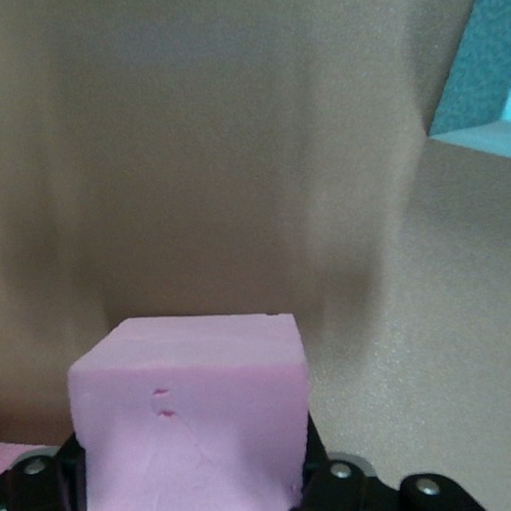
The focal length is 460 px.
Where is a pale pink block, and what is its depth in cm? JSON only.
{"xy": [192, 403], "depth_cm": 11.7}
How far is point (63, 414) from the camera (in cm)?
19.4
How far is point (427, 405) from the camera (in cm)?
17.0
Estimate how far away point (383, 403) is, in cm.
17.3
